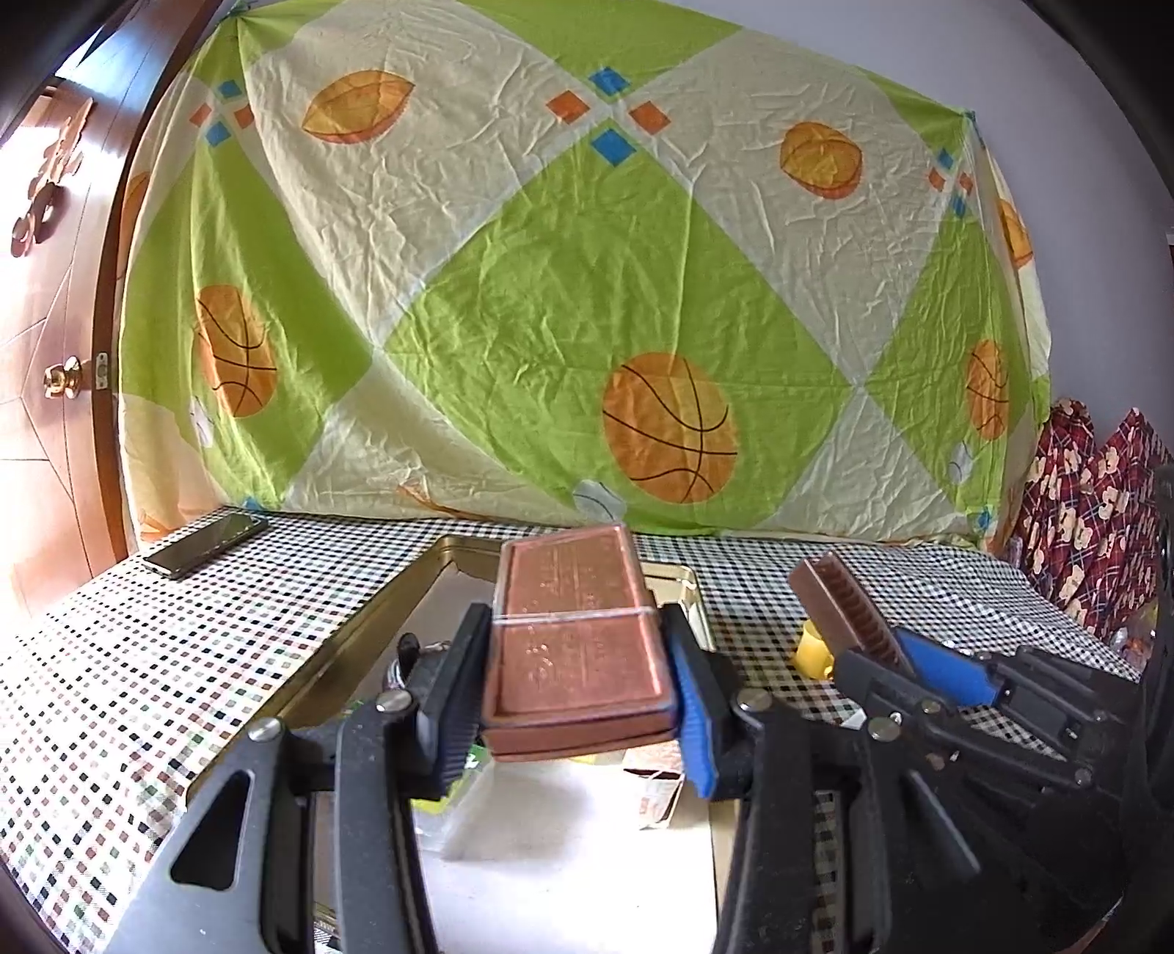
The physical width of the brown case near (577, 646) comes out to 1.6 inches.
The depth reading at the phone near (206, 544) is 14.1 inches.
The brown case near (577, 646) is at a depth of 4.0 inches.
